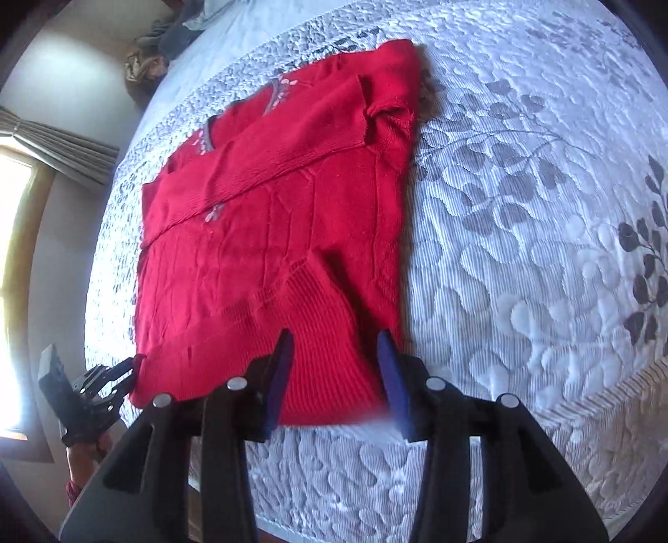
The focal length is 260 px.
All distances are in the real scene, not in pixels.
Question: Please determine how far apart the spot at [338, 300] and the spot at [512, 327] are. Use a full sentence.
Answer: Going straight from the spot at [338, 300] to the spot at [512, 327] covers 11.6cm.

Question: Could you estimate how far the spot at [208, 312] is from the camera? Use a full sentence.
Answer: Along the camera's viewing axis, the spot at [208, 312] is 23.6cm out.

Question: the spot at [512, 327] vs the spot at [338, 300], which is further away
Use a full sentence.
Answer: Comparing how far the spot at [512, 327] and the spot at [338, 300] are from the camera, the farther is the spot at [338, 300].

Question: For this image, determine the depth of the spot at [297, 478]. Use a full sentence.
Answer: Measured from the camera, the spot at [297, 478] is 16.6cm away.

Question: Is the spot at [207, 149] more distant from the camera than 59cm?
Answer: no

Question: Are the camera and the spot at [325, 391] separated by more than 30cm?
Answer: no

